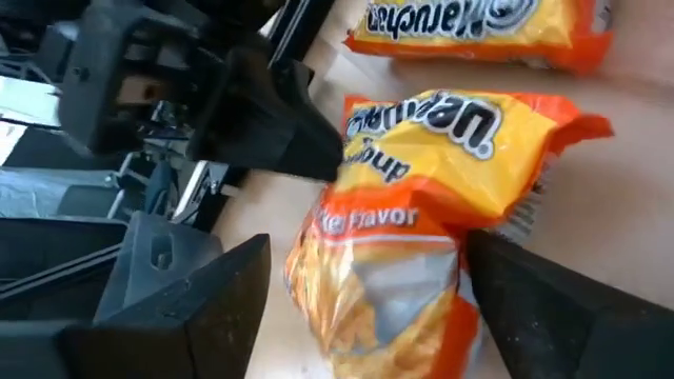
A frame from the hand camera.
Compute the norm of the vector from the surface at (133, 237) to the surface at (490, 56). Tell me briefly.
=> Best guess: 315 mm.
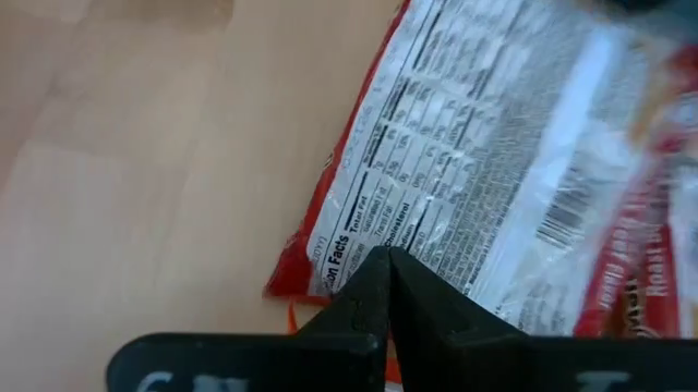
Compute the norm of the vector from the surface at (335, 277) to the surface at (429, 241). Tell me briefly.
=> Best guess: 30 mm.
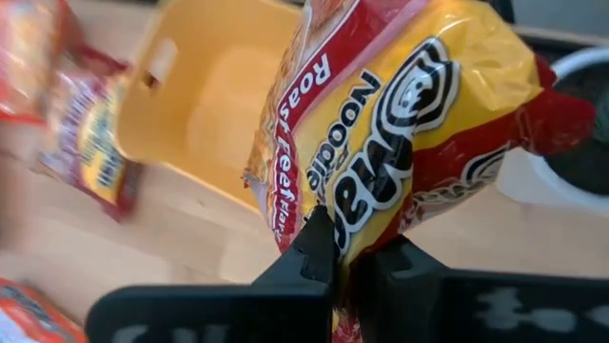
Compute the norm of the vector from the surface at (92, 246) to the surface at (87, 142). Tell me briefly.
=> Best guess: 105 mm.
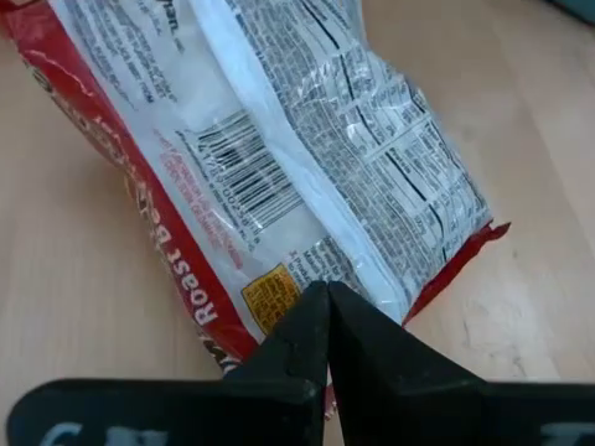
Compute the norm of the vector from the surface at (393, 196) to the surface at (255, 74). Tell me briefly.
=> Best guess: 52 mm.
